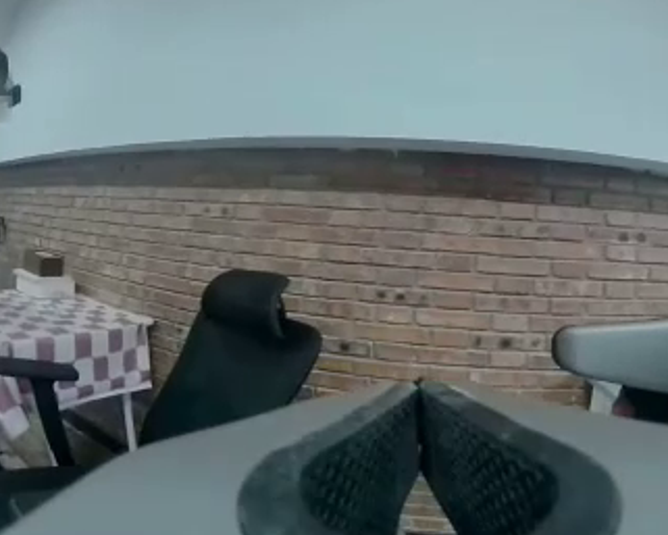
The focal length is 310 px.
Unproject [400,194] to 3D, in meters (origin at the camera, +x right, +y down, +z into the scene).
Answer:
(0.205, -0.230, 0.955)

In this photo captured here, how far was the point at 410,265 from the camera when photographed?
95.0cm

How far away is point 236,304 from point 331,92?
676mm

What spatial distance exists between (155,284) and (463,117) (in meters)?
1.297

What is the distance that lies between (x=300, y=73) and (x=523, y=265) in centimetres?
93.4

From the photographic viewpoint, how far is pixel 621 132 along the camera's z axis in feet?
1.987

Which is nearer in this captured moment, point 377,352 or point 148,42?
point 377,352

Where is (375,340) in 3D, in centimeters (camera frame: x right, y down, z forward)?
(12.6, 23.3, 99.1)

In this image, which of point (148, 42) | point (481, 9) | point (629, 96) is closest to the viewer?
point (629, 96)

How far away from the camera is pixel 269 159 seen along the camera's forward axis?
3.605ft

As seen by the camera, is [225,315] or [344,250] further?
[344,250]

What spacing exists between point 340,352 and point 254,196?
61.0 centimetres

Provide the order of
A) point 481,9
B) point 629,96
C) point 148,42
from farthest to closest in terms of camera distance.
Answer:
point 148,42 → point 481,9 → point 629,96

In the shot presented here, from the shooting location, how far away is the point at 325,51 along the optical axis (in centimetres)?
88.4

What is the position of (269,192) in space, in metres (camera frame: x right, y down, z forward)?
(-0.231, -0.257, 1.099)

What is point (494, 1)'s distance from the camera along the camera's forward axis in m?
0.704

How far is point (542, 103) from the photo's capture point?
68.2 centimetres

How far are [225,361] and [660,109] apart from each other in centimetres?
149.7

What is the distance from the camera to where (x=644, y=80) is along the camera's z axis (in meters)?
0.558

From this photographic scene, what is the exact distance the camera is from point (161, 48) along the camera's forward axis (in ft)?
3.670

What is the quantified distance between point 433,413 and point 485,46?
102.8cm

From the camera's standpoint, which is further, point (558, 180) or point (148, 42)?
point (148, 42)

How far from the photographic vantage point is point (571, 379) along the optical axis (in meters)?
0.794
